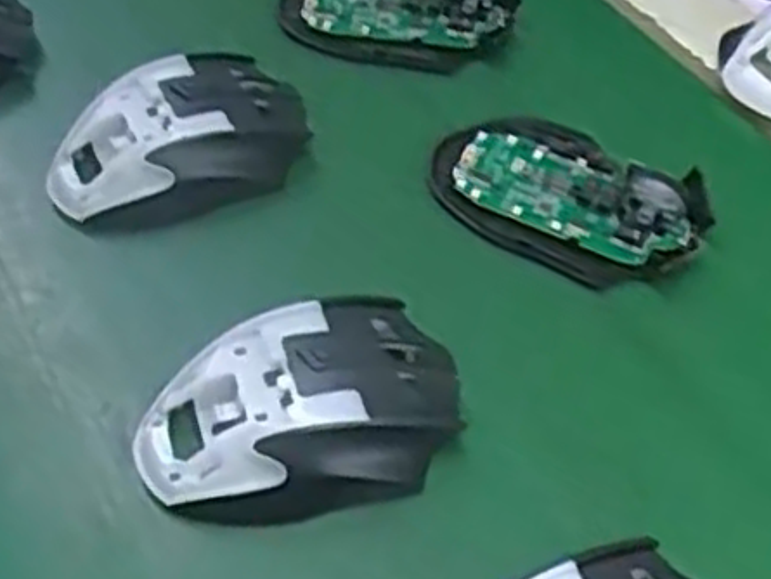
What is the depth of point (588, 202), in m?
0.484
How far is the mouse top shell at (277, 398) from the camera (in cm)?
41.8
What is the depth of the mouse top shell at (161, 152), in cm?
51.9
